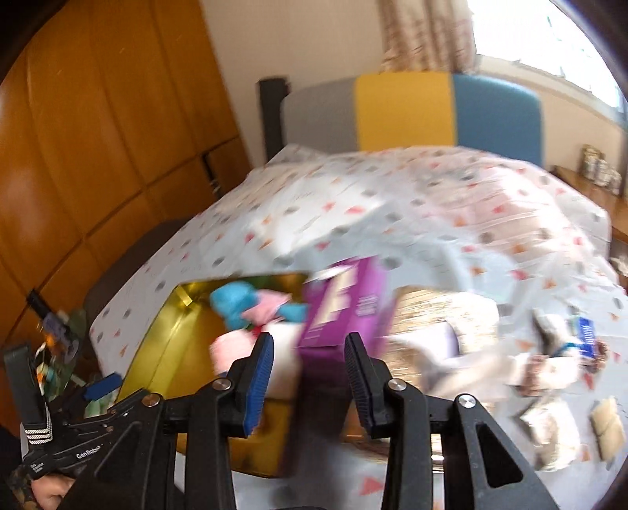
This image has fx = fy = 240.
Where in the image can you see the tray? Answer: 173,337
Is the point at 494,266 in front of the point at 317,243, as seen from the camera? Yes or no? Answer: yes
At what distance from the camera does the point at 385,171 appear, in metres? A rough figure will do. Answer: 0.71
